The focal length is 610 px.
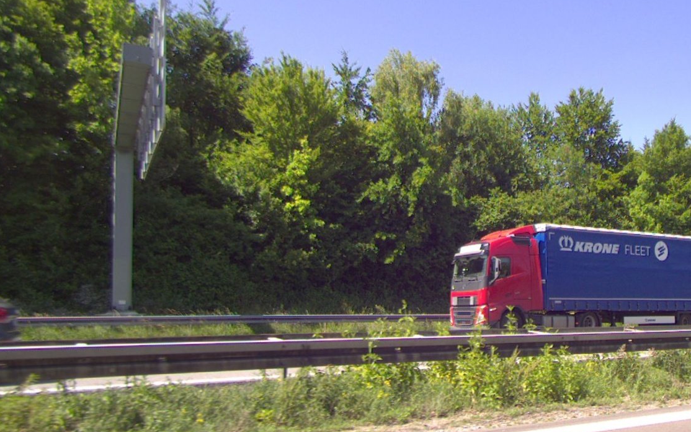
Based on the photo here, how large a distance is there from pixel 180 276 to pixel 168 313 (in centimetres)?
1861

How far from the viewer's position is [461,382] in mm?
7242

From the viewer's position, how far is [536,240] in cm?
2211

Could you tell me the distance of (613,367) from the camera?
8618 millimetres

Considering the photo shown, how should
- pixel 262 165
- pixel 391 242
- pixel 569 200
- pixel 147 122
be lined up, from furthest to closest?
pixel 569 200 > pixel 391 242 > pixel 262 165 > pixel 147 122

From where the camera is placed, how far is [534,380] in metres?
7.49

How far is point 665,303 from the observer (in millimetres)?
24154

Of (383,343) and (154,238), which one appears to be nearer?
(383,343)

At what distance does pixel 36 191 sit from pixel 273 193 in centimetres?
968

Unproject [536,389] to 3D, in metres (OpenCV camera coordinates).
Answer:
(2.38, 2.08, 7.26)

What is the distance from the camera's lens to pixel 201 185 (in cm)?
3221

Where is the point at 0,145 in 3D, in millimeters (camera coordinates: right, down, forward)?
(-13718, -2611, 27917)

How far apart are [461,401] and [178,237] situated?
77.5 feet

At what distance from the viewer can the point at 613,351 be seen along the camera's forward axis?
8599 mm

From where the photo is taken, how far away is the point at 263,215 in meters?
29.9

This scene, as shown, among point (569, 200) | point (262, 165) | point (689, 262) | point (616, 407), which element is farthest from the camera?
point (569, 200)

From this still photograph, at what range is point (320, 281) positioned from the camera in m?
31.5

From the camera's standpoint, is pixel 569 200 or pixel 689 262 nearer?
pixel 689 262

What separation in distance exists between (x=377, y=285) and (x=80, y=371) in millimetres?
26616

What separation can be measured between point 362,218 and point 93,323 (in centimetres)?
2273

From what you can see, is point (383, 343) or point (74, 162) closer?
point (383, 343)

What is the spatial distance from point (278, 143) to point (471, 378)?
28311mm

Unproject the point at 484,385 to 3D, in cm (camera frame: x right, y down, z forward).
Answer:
(167, 197, 712)
